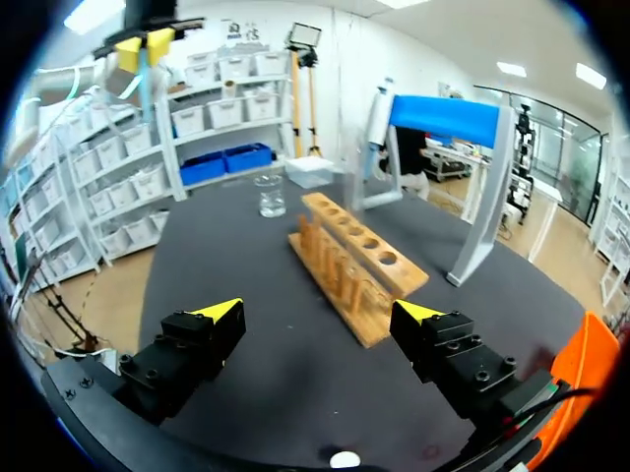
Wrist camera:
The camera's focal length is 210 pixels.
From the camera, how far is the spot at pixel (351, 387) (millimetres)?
~164 mm
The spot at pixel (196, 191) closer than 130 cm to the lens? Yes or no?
no
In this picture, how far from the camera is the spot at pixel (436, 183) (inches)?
~112.9 in
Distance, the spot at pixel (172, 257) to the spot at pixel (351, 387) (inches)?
~15.8 in
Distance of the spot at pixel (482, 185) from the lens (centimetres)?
~132.6 cm
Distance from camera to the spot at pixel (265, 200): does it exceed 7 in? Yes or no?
yes
